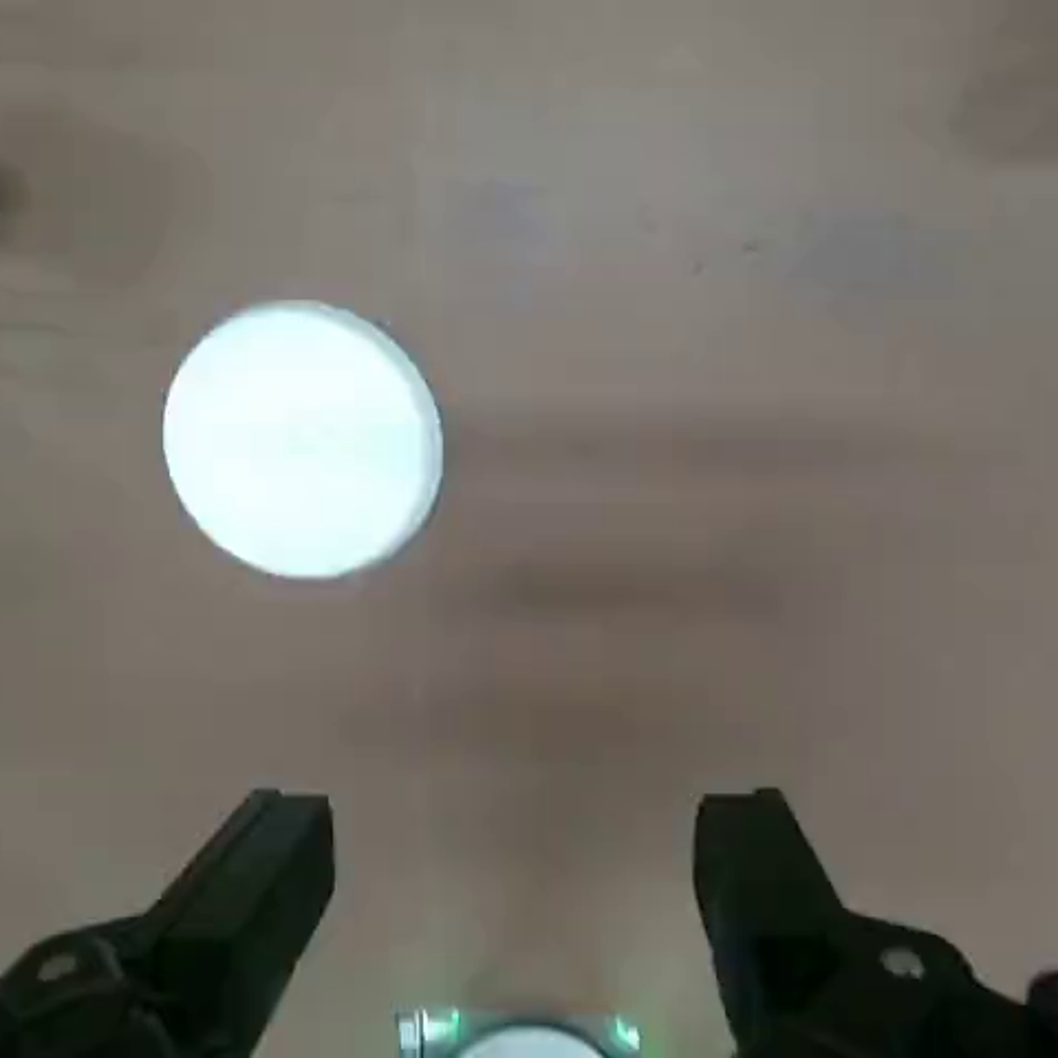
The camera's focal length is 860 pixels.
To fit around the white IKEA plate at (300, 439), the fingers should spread 17.6 centimeters.
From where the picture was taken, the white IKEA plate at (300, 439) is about 53.5 centimeters away.
